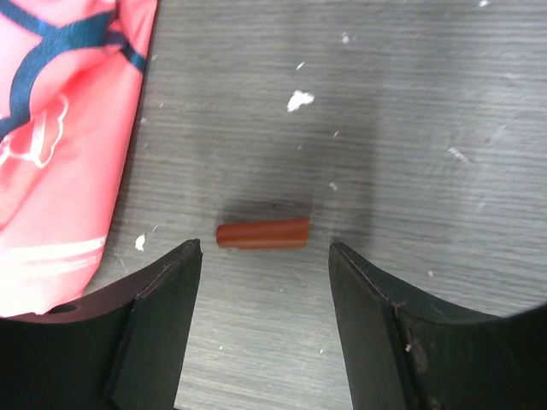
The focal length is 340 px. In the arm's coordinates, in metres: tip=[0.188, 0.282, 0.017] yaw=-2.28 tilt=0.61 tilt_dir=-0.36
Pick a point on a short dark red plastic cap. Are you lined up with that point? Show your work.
Short dark red plastic cap: at (261, 233)
Where the gripper would land if lowered vertically: (264, 247)
Offset right in the picture ≈ -0.002 m
Offset up in the picture ≈ 0.007 m
Picture right, in the arm's axes = (cos(yaw), sin(yaw)) = (cos(-2.28), sin(-2.28)) = (-0.651, -0.759)
Picture up, in the arm's axes = (-sin(yaw), cos(yaw)) = (0.759, -0.651)
Move = offset right · picture right + offset up · picture up = -0.002 · (-0.651, -0.759) + 0.007 · (0.759, -0.651) = (0.007, -0.003) m
Target = tip + move = (0.188, 0.282) + (0.007, -0.003) = (0.195, 0.279) m
Length of the move = √(0.007² + (-0.003)²) = 0.008 m
Lined up (within 0.02 m)? 0.008 < 0.02, so yes
